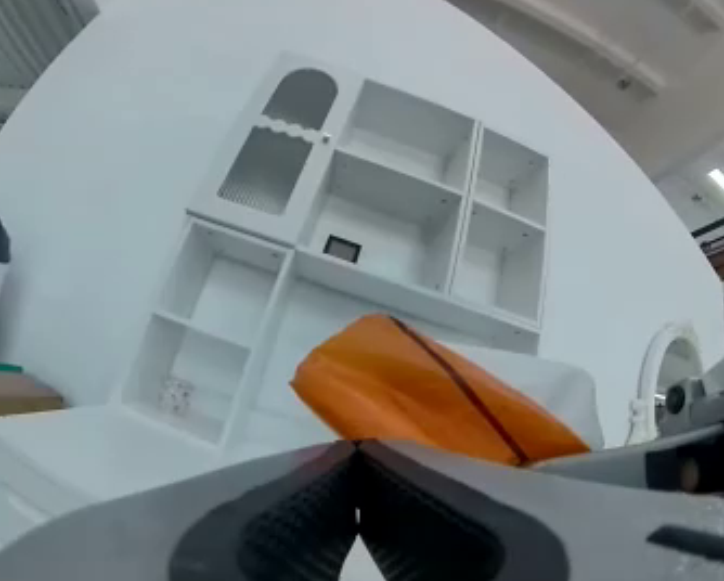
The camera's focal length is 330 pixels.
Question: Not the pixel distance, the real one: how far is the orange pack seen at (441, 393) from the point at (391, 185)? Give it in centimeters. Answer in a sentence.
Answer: As the crow flies, the orange pack seen at (441, 393) to the point at (391, 185) is 89.4 cm.

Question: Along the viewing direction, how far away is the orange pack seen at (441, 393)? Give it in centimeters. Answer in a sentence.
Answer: Seen from the camera, the orange pack seen at (441, 393) lies at a depth of 15.4 cm.

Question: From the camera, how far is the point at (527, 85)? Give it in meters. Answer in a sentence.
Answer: Relative to the camera, the point at (527, 85) sits at a depth of 1.369 m.

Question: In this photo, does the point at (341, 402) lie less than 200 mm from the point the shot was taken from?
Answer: yep

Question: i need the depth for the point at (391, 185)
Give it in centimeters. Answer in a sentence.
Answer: The distance between the lens and the point at (391, 185) is 96.6 cm.

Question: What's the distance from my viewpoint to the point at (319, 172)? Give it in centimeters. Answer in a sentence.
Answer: The point at (319, 172) lies at roughly 83.7 cm from the camera.

